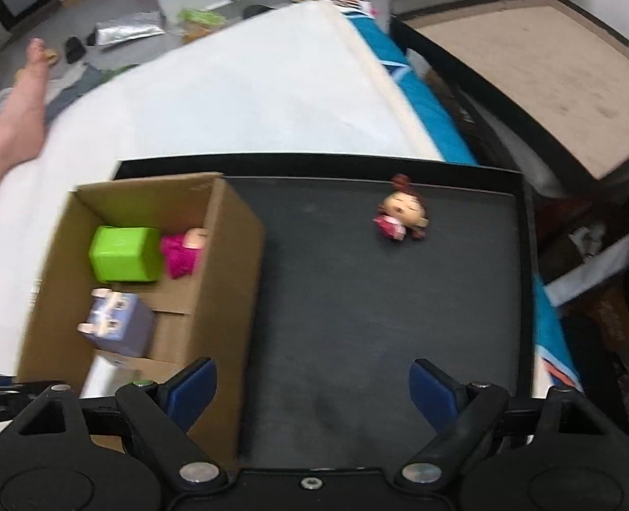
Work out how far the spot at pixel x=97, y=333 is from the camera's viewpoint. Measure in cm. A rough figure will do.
28 cm.
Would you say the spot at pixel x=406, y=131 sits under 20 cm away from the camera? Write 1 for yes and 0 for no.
0
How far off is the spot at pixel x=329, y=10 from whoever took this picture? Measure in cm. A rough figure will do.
About 48 cm.
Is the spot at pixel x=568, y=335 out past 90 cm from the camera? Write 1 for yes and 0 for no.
0
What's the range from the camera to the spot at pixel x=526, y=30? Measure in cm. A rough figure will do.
The depth is 48 cm.
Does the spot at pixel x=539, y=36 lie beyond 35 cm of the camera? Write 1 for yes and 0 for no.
1
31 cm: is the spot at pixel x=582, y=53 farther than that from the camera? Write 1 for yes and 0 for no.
1
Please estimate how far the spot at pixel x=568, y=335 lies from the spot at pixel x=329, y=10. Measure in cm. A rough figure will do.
It's about 62 cm.
